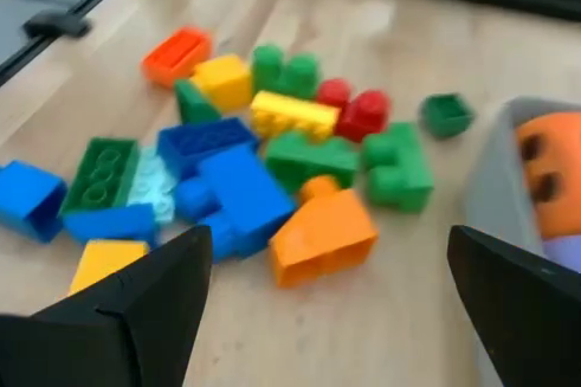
the location of the orange brick at (322,244) relative to the green brick at (98,191), in camera left/right, up/down, forward/back: 0.14 metres to the right, 0.03 metres down and 0.02 metres back
Since the small blue brick at (19,192) won't move, the orange brick at (322,244) must go to the left in the image to meet it.
